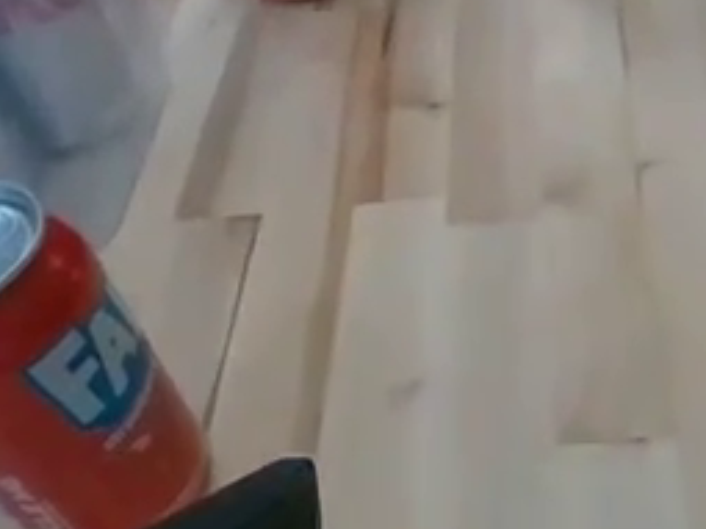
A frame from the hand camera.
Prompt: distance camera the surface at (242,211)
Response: around 45 centimeters

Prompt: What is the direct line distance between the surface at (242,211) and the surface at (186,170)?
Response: around 5 centimeters

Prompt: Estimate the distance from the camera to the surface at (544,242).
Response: around 39 centimeters

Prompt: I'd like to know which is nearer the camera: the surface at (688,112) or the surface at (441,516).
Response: the surface at (441,516)

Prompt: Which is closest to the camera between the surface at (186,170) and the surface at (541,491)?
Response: the surface at (541,491)

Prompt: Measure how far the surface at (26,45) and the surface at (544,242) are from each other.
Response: around 26 centimeters

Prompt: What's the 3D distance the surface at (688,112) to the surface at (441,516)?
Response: around 25 centimeters

